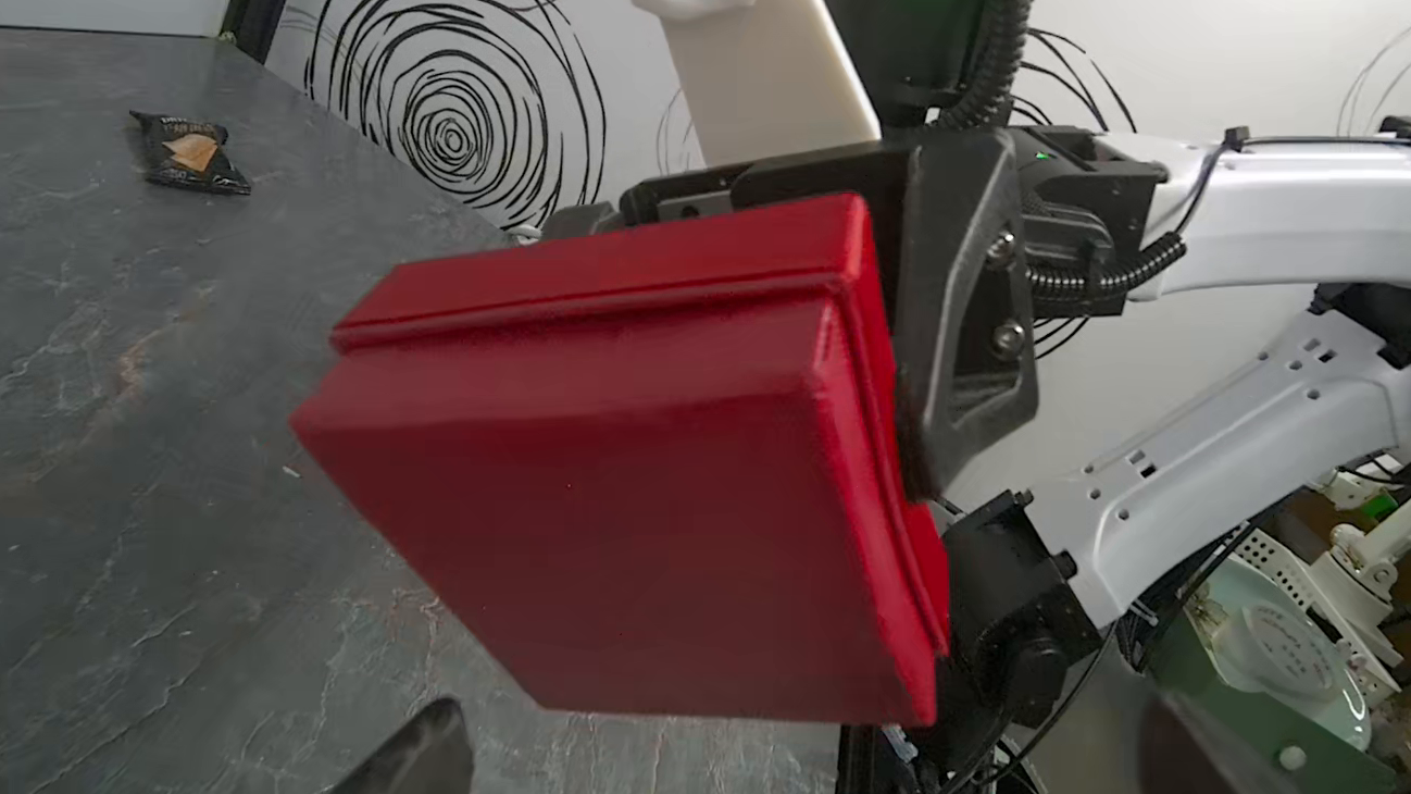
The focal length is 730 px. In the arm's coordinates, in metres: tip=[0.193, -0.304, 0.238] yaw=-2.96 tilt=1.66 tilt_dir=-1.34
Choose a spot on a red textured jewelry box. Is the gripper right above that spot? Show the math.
Red textured jewelry box: at (646, 466)
Where the gripper would land: below the image
Gap right in the image ≈ -0.031 m
Gap up in the image ≈ 0.009 m
Image right, in the arm's axes = (cos(yaw), sin(yaw)) = (cos(-2.96), sin(-2.96)) = (-0.984, -0.181)
Image up, in the arm's axes = (-sin(yaw), cos(yaw)) = (0.181, -0.984)
Move = gap right × image right + gap up × image up = -0.031 × (-0.984, -0.181) + 0.009 × (0.181, -0.984) = (0.032, -0.003) m
New position = tip + move = (0.193, -0.304) + (0.032, -0.003) = (0.225, -0.307) m
Distance to move = √(0.032² + (-0.003)²) = 0.032 m
Lined up (within 0.02 m)? 0.032 ≥ 0.02, so no
